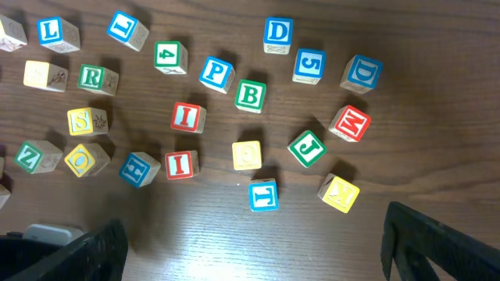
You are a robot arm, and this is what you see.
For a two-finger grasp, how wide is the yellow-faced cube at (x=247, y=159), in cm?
About 3.0 cm
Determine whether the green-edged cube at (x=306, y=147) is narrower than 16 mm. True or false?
False
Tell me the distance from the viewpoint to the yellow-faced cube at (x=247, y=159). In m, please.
About 0.278 m
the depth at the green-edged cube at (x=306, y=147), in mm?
About 273 mm
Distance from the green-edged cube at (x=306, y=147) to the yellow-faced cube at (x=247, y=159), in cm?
About 6.5 cm
